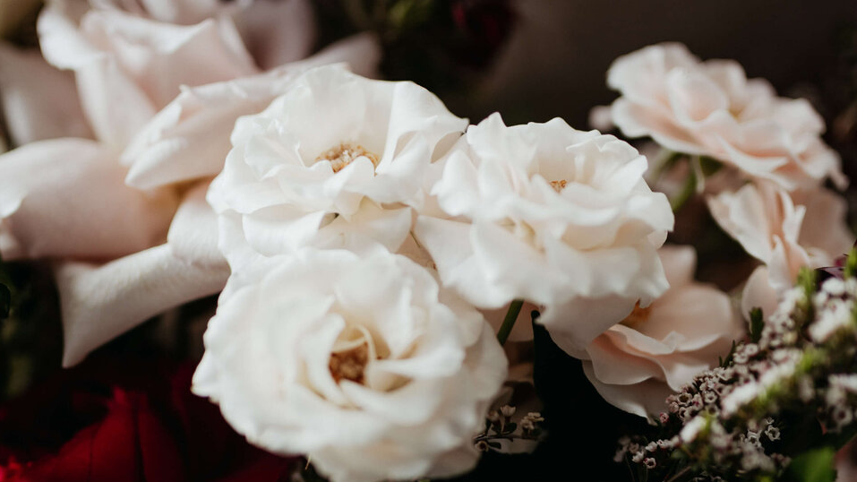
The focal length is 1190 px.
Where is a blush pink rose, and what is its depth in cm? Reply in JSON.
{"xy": [134, 138], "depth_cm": 29.5}
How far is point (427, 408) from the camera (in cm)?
20.1
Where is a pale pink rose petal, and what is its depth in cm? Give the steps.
Location: (218, 110)
Endpoints: (128, 168), (372, 36)
Size in the image = √((372 − 128)² + (168 − 36)²) = 277 px
Actual size ≈ 6.5 cm
Depth = focal length × actual size ÷ size in the image = 1190 × 6.5 ÷ 277 = 27.9 cm
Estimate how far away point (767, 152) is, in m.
0.291
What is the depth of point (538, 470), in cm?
27.0
